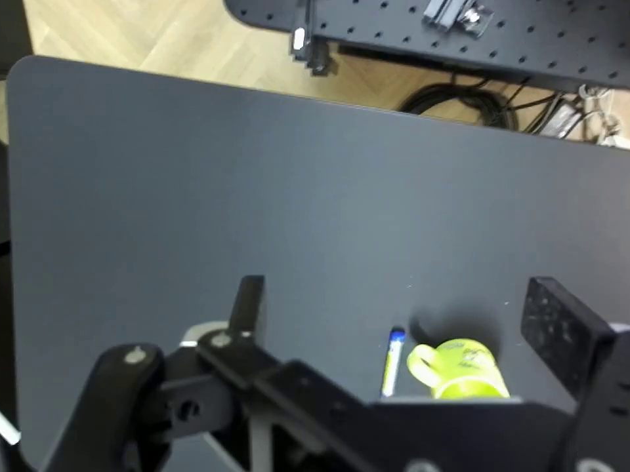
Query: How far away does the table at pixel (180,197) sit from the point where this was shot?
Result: 64.1cm
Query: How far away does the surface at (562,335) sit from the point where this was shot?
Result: 13.8cm
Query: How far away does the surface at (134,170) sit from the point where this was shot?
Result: 64.0cm
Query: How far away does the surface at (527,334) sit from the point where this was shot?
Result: 16.1cm
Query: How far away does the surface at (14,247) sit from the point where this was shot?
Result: 70.1cm
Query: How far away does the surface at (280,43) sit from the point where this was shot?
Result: 136.9cm
